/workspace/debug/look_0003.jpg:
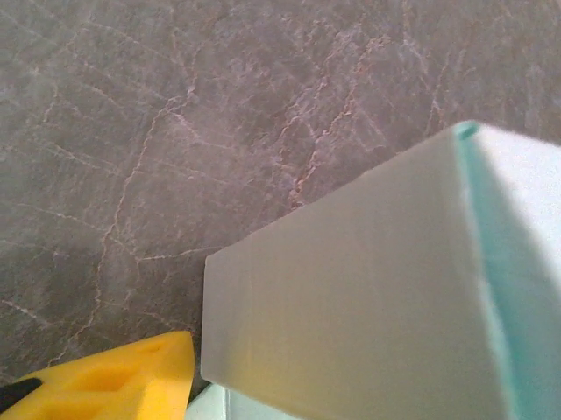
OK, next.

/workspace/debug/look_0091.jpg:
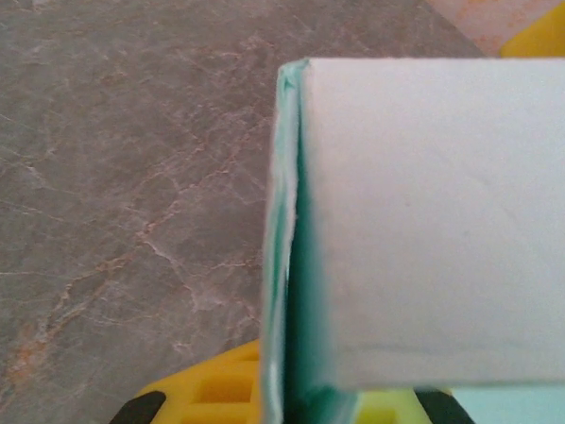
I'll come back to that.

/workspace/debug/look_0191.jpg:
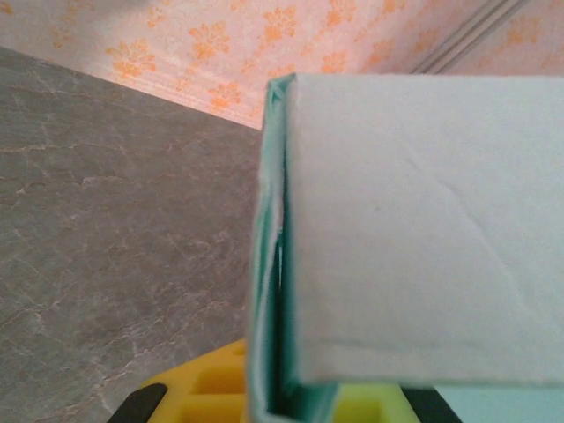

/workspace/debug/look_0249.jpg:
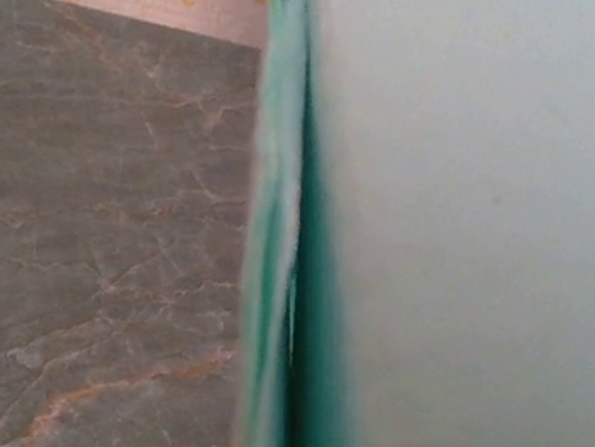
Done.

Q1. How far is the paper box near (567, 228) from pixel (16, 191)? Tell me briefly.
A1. Looks like 29.9 cm.

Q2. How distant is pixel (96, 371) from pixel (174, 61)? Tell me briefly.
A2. Close to 21.9 cm.

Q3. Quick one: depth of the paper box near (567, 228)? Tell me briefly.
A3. Approximately 6.6 cm.

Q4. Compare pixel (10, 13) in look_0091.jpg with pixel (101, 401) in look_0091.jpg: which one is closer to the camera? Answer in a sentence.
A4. That would be pixel (101, 401) in look_0091.jpg.

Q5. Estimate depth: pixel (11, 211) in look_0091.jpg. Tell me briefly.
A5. Approximately 15.4 cm.

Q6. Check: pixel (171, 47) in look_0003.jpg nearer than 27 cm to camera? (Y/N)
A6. Y.

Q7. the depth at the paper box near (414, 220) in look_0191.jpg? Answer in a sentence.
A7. I'd say 6.9 cm.

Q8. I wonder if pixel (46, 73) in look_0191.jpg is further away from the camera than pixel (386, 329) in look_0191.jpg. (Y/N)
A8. Y.

